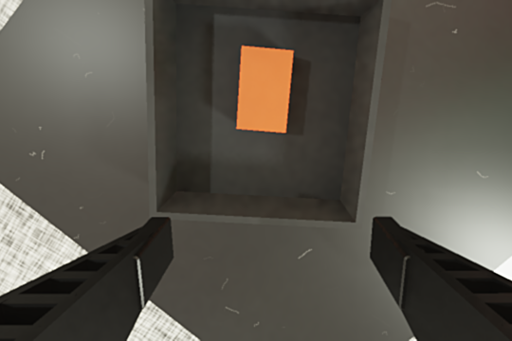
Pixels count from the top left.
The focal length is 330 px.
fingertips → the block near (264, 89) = 0.113 meters
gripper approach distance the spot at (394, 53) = 0.125 meters
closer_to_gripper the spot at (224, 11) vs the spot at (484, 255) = The spot at (224, 11)
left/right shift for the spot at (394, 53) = Right 0.089 meters
